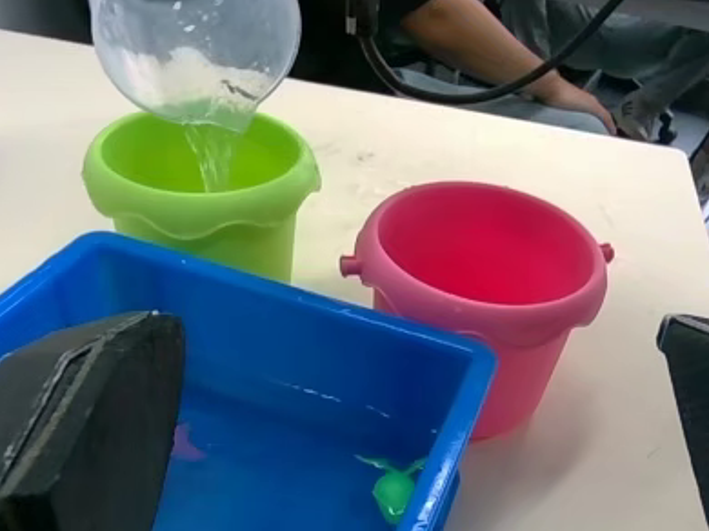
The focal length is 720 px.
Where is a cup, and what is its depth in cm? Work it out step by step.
Position in the image: (195, 20)
Endpoints: (93, 34), (299, 34)
Size in the image = 299 - 93 = 206 px
True size: about 9.3 cm
Distance from the camera = focal length * true size / size in the image = 720 * 9.3 / 206 = 32.5 cm
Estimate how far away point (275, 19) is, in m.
0.33
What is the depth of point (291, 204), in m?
0.35
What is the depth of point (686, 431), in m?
0.10
